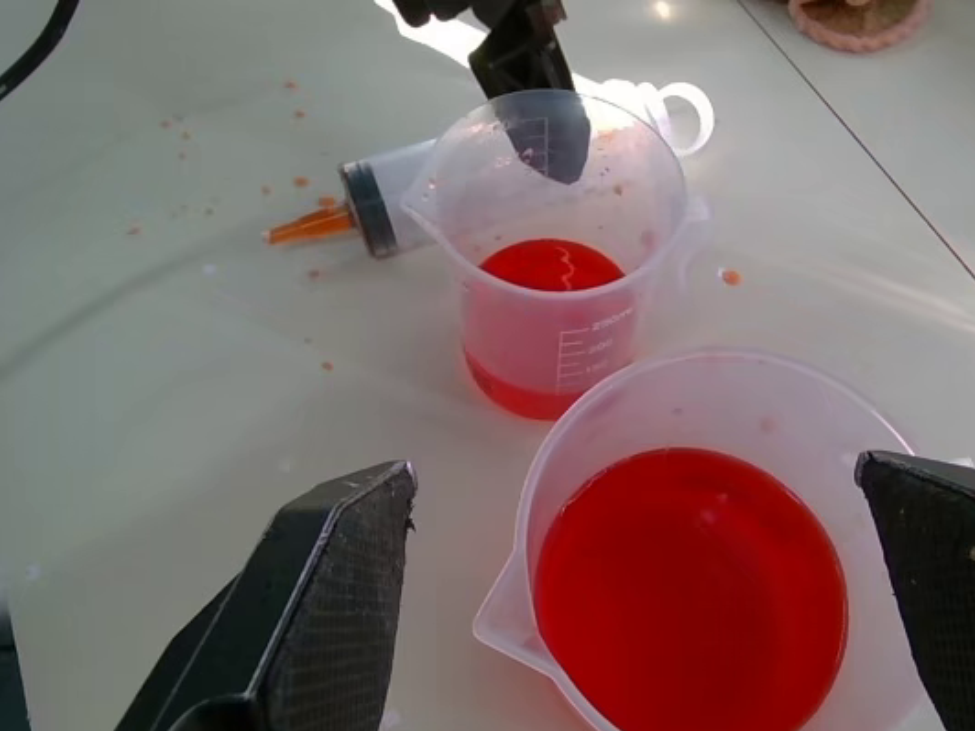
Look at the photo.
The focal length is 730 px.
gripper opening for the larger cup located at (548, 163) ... 8 centimetres
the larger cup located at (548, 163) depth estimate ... 24 centimetres
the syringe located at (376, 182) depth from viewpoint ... 28 centimetres
